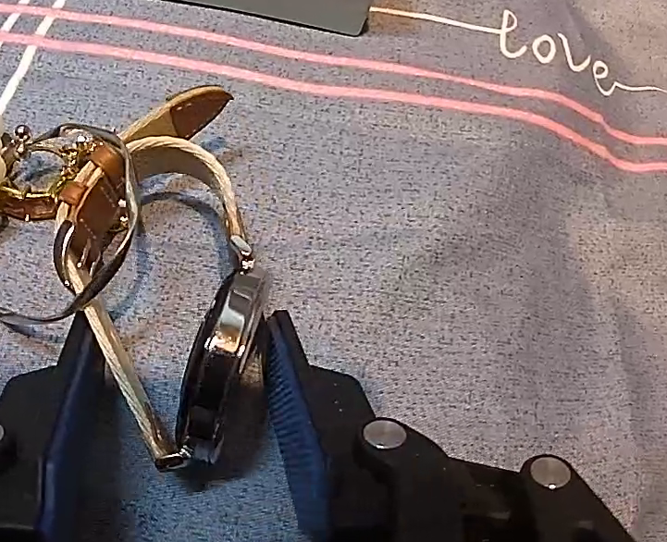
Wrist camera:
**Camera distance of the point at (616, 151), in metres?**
0.192

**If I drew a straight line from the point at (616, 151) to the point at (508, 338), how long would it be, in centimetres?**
9.2

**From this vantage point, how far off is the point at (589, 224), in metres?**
0.176

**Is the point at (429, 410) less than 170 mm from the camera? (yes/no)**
yes

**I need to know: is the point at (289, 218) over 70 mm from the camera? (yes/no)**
yes

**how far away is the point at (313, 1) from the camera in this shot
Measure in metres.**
0.169

